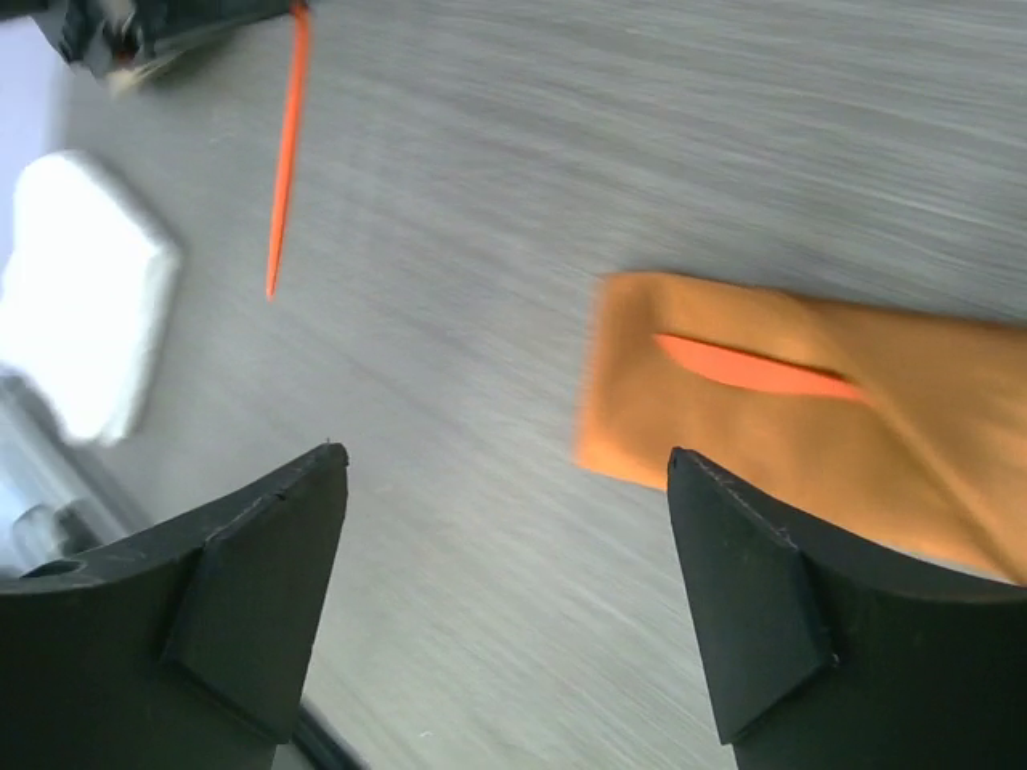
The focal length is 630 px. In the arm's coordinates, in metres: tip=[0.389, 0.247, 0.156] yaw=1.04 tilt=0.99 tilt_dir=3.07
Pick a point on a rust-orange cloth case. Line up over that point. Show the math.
Rust-orange cloth case: pixel (878, 421)
Where the gripper would land: (677, 425)
Offset right in the picture ≈ 0.070 m
Offset up in the picture ≈ 0.005 m
Picture right, in the arm's axes = (cos(yaw), sin(yaw)) = (cos(1.04), sin(1.04)) = (0.506, 0.862)
Picture up, in the arm's axes = (-sin(yaw), cos(yaw)) = (-0.862, 0.506)
Move = offset right · picture right + offset up · picture up = 0.070 · (0.506, 0.862) + 0.005 · (-0.862, 0.506) = (0.031, 0.063) m
New position = tip + move = (0.389, 0.247) + (0.031, 0.063) = (0.420, 0.310) m
Length of the move = √(0.031² + 0.063²) = 0.070 m
Lined up before the move (within 0.02 m)? 0.070 ≥ 0.02, so no
